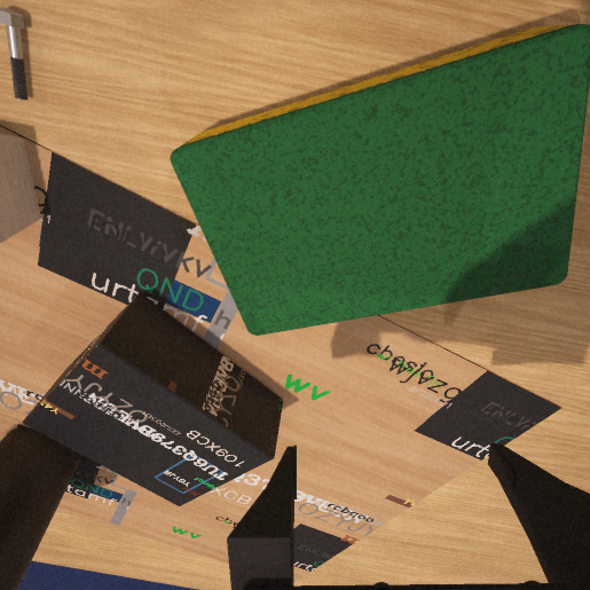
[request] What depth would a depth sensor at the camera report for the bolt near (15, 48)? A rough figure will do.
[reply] 12 centimetres
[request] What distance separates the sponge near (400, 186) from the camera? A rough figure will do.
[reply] 11 centimetres
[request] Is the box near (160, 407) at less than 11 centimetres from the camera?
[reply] no
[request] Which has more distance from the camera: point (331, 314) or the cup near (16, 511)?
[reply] the cup near (16, 511)
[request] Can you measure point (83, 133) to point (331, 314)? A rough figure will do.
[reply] 12 centimetres
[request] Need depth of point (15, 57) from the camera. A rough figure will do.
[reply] 13 centimetres
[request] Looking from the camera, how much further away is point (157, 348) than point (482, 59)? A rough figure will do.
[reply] 7 centimetres
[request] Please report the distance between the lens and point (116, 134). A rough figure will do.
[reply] 14 centimetres
